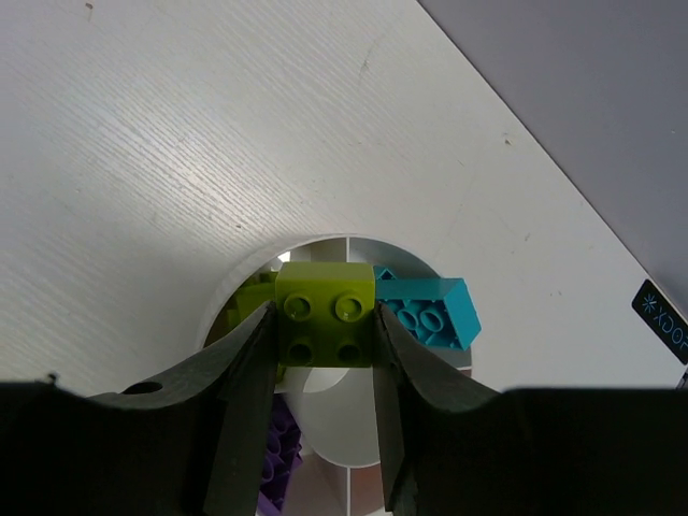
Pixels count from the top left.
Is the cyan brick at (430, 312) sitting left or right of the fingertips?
right
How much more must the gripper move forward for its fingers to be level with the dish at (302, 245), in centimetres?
5.3 centimetres
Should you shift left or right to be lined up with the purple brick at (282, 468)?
left
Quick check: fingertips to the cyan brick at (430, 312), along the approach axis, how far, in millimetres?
34 millimetres
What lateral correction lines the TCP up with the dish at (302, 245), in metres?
left: 0.014 metres
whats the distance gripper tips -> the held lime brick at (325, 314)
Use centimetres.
1.3 centimetres
